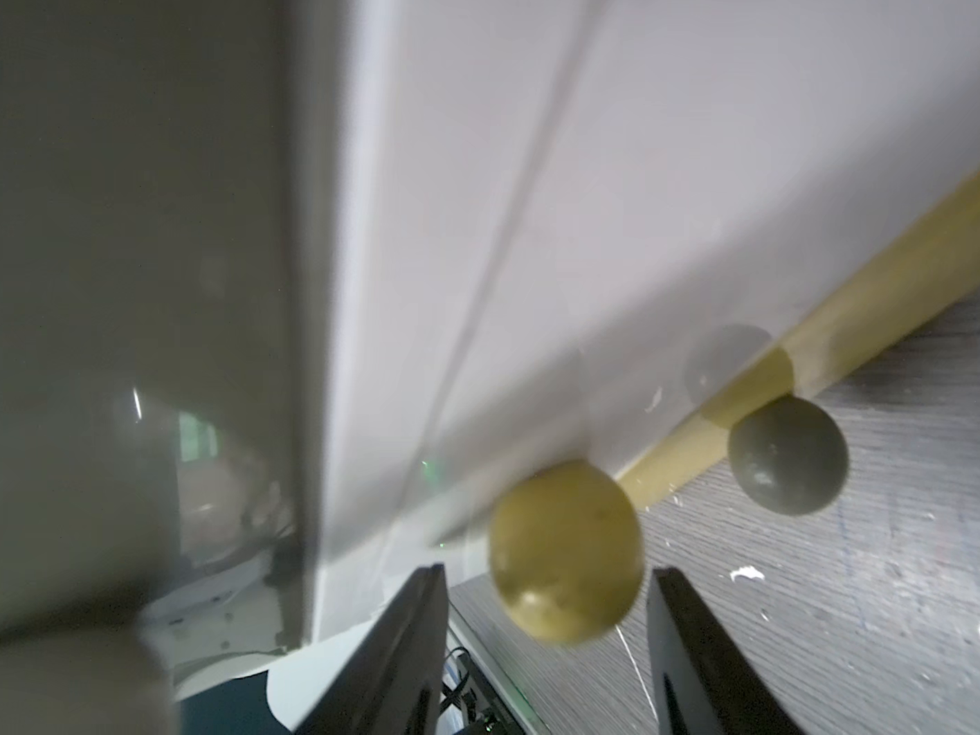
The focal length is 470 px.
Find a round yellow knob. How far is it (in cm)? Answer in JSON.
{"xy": [567, 537], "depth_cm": 9.0}
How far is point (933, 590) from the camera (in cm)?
12.6
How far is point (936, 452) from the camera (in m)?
0.122
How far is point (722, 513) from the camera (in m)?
0.185
